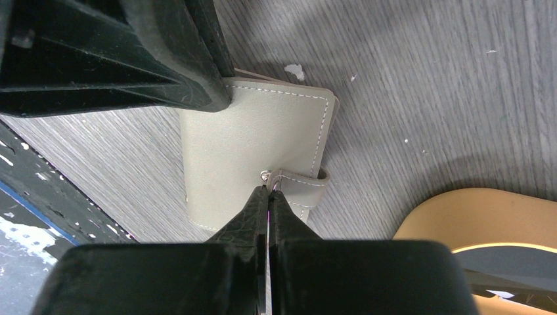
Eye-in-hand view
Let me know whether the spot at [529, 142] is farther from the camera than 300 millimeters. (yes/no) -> no
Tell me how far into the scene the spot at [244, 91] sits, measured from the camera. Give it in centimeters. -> 12.8 centimeters
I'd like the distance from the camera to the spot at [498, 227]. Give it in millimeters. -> 125 millimeters
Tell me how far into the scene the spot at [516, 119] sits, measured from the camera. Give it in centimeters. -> 13.1 centimeters
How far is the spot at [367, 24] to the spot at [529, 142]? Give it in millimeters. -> 99 millimeters
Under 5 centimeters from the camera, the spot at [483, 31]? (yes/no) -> no
